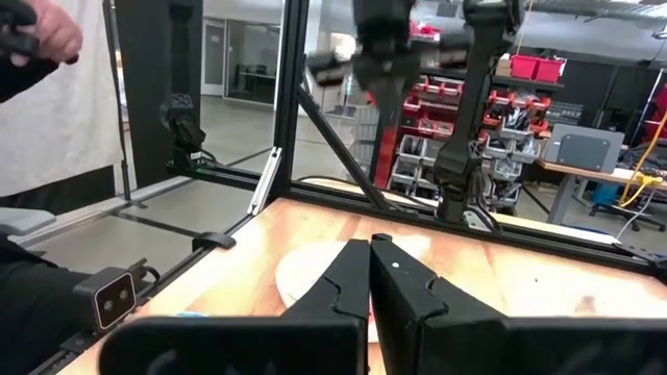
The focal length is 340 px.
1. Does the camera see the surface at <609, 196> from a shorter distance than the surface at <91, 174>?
no
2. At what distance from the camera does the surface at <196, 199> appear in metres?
2.80 meters
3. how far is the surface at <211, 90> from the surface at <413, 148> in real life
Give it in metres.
3.55 meters
